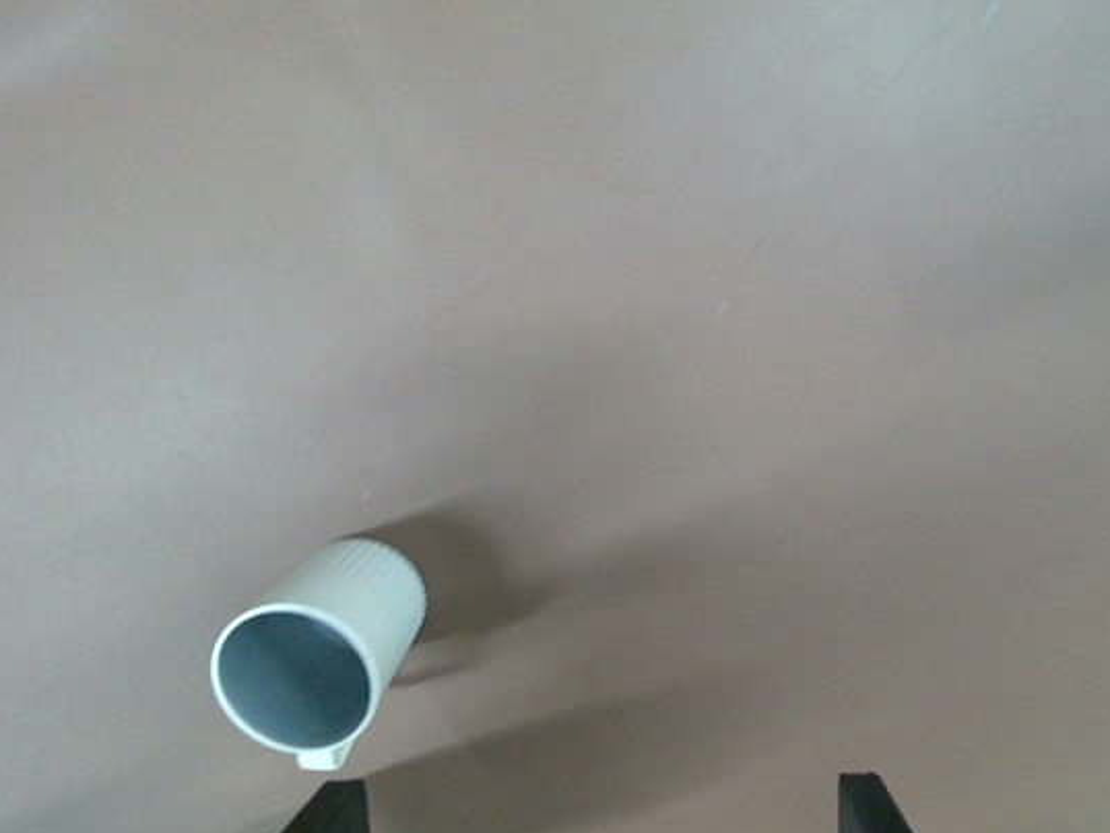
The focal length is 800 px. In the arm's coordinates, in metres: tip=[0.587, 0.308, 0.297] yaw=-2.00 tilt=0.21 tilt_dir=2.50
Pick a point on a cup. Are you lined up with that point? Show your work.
Cup: pixel (306, 664)
Going straight down, the gripper lands at: (660, 436)
Gap right in the picture ≈ -0.196 m
Gap up in the picture ≈ -0.118 m
Picture right, in the arm's axes = (cos(yaw), sin(yaw)) = (cos(-2.00), sin(-2.00)) = (-0.416, -0.909)
Picture up, in the arm's axes = (-sin(yaw), cos(yaw)) = (0.909, -0.416)
Move = gap right * picture right + gap up * picture up = -0.196 * (-0.416, -0.909) + (-0.118) * (0.909, -0.416) = (-0.026, 0.227) m
Target = tip + move = (0.587, 0.308) + (-0.026, 0.227) = (0.561, 0.535) m
Distance to move = sqrt((-0.026)^2 + 0.227^2) = 0.228 m
Lined up (within 0.02 m)? 0.228 >= 0.02, so no
